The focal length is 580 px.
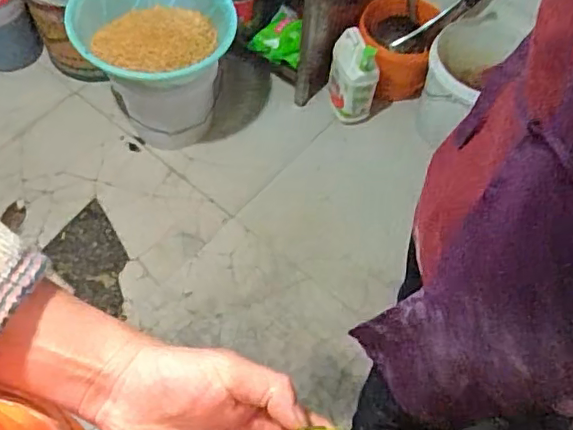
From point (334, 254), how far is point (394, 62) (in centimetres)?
50.5

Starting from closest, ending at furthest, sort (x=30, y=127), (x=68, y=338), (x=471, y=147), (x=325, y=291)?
(x=68, y=338) < (x=471, y=147) < (x=325, y=291) < (x=30, y=127)

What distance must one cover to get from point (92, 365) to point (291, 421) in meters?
0.11

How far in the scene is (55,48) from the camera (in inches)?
59.58

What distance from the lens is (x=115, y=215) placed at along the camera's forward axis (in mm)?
1418

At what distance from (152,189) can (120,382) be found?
1124 millimetres

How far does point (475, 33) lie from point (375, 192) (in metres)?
0.43

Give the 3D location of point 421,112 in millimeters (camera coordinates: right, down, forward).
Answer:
(340, -258, 1470)

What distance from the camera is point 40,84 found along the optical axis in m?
1.56

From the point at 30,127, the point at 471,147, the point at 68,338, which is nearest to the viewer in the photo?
the point at 68,338

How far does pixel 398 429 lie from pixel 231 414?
0.60 m

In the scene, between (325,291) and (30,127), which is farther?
(30,127)

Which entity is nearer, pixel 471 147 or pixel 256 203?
pixel 471 147

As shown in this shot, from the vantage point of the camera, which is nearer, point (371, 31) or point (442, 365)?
point (442, 365)

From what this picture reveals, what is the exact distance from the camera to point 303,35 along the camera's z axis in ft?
4.71

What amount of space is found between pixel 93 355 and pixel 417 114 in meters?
1.27

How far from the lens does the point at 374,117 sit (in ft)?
4.91

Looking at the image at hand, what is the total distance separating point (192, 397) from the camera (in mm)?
307

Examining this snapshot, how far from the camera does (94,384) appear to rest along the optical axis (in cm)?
31.9

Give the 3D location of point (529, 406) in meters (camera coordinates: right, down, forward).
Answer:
(0.222, 0.175, 0.536)

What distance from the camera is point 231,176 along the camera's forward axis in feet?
4.88

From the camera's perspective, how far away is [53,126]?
152.0 centimetres

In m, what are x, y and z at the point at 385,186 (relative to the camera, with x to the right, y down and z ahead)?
(0.242, -0.070, 1.425)
